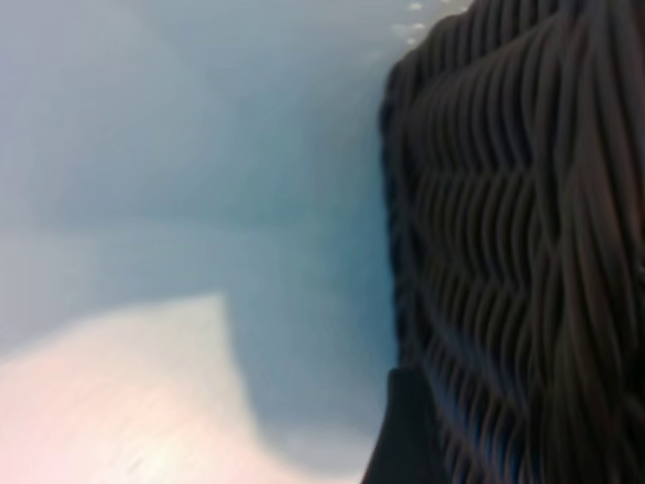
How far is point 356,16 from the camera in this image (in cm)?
9.5

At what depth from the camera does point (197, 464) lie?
3.77 inches

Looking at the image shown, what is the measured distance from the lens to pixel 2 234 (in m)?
0.07

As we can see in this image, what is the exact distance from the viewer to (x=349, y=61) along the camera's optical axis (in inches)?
3.83

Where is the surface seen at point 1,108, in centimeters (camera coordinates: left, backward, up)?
(4.4, -7.1, 1.6)

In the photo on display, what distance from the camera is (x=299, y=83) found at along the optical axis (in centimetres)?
9.3

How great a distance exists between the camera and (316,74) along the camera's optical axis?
0.310ft

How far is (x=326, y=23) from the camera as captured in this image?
93 mm

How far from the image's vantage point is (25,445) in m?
0.08

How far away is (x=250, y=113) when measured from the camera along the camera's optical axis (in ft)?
0.29
